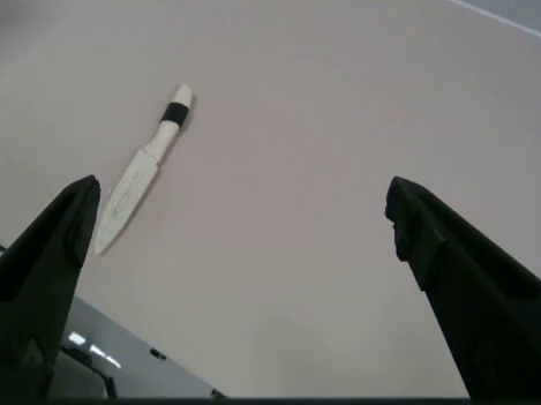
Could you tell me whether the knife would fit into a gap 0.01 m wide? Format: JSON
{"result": false}
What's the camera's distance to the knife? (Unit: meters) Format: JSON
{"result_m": 0.367}
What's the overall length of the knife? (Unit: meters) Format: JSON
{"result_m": 0.190}
